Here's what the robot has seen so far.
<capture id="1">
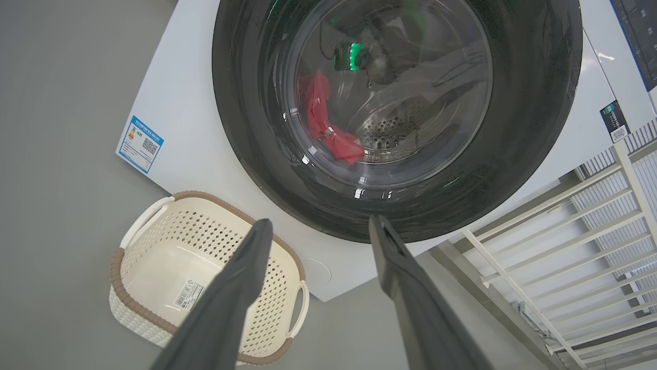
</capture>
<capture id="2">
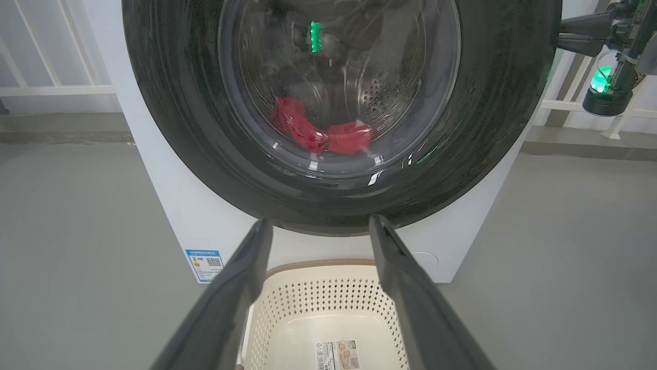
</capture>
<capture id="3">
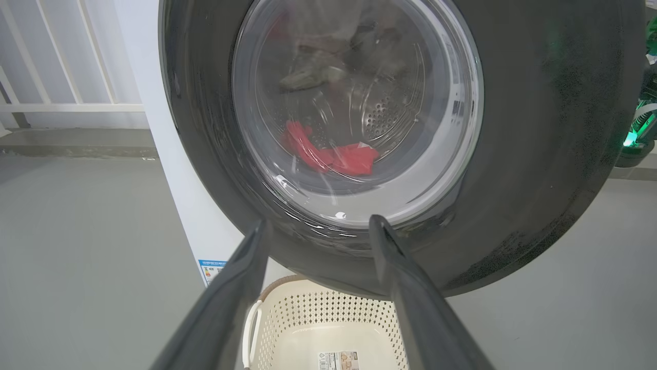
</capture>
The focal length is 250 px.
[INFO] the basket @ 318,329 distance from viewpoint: 53.1 cm
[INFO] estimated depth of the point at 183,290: 58.1 cm
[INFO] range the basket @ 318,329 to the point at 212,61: 53.1 cm
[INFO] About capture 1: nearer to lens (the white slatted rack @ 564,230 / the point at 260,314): The point at 260,314
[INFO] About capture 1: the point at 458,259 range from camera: 147.3 cm
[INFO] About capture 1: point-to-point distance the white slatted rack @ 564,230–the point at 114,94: 207.1 cm
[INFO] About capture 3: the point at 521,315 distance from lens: 57.2 cm
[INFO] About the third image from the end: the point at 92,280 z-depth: 36.5 cm
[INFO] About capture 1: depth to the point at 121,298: 27.7 cm
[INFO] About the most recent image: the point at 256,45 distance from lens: 34.6 cm
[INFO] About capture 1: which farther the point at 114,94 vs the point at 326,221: The point at 114,94
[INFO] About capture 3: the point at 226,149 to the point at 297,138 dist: 13.3 cm
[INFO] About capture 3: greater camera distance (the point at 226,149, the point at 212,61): The point at 226,149
